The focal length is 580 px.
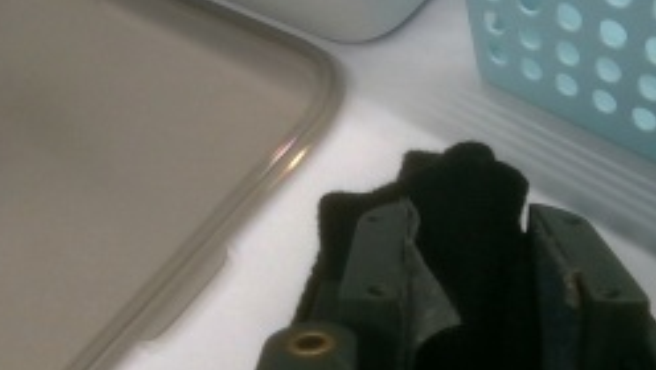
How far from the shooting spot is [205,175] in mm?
250

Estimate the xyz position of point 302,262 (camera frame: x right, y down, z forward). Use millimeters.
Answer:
(-9, 29, 214)

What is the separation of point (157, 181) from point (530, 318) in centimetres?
19.8

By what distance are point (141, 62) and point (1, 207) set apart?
92mm

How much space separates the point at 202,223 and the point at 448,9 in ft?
0.479

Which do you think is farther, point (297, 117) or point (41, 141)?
point (41, 141)

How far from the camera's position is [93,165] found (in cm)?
27.2

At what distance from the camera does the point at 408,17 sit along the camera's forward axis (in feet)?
0.869

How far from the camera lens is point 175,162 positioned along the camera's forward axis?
259 millimetres

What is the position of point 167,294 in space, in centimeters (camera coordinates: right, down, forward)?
(-5.8, 4.1, 22.2)

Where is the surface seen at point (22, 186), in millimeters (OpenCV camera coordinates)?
(-134, 1, 277)

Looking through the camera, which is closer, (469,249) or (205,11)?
(469,249)

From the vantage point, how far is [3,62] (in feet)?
1.099

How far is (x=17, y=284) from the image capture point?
0.246 metres

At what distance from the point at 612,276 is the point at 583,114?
0.143 metres

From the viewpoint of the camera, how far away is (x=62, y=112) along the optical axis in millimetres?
298

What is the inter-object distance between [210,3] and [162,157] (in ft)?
0.298

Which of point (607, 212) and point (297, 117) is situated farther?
point (297, 117)

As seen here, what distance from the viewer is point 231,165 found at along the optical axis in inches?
9.82

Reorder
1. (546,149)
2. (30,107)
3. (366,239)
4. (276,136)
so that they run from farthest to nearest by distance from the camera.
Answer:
(30,107) → (276,136) → (546,149) → (366,239)

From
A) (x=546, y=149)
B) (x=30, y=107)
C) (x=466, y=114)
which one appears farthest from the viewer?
(x=30, y=107)

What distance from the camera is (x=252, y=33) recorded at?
0.290 meters

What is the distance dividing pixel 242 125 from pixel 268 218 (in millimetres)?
52
